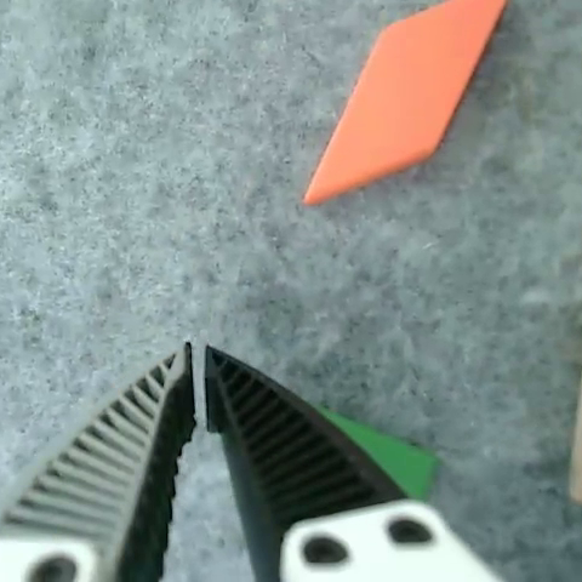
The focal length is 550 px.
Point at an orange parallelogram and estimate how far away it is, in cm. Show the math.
Location: (409, 98)
Edge pixels: (358, 79), (450, 123)
Apparent span = √((450 - 358)² + (123 - 79)²) = 102 px
Physical span ≈ 2.5 cm
Distance = focal length · physical span / apparent span = 550 · 2.5 / 102 = 13.5 cm
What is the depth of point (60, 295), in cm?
15.8
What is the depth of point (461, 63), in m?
0.131
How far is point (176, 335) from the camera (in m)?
0.151
